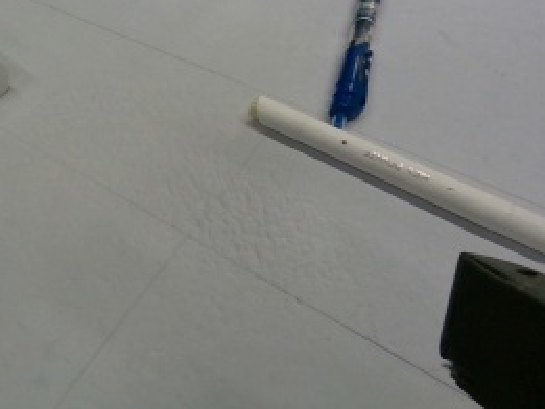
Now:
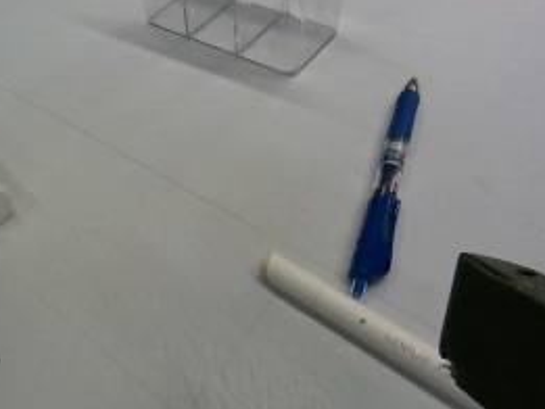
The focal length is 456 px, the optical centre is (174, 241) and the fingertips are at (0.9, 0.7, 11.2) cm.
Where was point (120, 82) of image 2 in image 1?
out of view
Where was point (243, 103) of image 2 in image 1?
out of view
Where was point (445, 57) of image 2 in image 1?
out of view
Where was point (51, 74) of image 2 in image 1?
out of view
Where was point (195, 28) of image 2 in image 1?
out of view
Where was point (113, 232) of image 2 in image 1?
[110, 96]
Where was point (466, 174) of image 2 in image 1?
[430, 29]
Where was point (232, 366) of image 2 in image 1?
[230, 192]
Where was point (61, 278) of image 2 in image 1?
[65, 137]
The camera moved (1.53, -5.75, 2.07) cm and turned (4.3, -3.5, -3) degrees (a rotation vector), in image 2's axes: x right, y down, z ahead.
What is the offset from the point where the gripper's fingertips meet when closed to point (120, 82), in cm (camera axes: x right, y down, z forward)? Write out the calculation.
Same point in image 1: out of view, so can't triangulate
Depth by eye ~ 30.3 cm
Right of the camera = (x - centre x) * depth / focal length = (120 - 174) * 30.3 / 456 = -3.6 cm
Down from the camera = (y - centre y) * depth / focal length = (82 - 241) * 30.3 / 456 = -10.6 cm
From the fingertips = (right, down, depth) - fingertips = (-3.6, -10.6, 30.3) - (0.9, 0.7, 11.2) = (-4.5, -11.3, 19.1) cm
Between the fingers? no
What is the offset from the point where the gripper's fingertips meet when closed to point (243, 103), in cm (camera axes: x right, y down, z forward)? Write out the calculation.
Same point in image 1: out of view, so can't triangulate
Depth by eye ~ 27.7 cm
Right of the camera = (x - centre x) * depth / focal length = (243 - 174) * 27.7 / 456 = 4.2 cm
Down from the camera = (y - centre y) * depth / focal length = (103 - 241) * 27.7 / 456 = -8.4 cm
From the fingertips = (right, down, depth) - fingertips = (4.2, -8.4, 27.7) - (0.9, 0.7, 11.2) = (3.3, -9.1, 16.5) cm
Between the fingers? no
